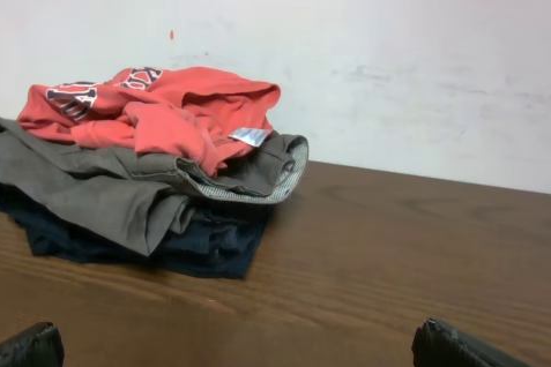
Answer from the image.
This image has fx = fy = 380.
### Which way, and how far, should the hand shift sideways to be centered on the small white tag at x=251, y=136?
right by 1.1 centimetres

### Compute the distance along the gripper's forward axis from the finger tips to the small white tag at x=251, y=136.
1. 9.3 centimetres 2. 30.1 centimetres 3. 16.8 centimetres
2

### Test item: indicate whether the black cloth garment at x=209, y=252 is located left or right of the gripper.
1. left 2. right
1

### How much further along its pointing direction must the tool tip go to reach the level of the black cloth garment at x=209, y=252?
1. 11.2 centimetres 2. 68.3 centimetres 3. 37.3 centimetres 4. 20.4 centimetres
4

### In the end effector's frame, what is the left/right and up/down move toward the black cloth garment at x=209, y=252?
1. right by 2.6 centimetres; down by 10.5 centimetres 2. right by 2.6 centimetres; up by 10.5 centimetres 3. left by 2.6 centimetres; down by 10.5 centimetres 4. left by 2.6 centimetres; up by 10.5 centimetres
3

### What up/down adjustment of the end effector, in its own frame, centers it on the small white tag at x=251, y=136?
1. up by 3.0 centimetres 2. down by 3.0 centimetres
2

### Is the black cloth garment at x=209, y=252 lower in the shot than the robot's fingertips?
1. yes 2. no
2

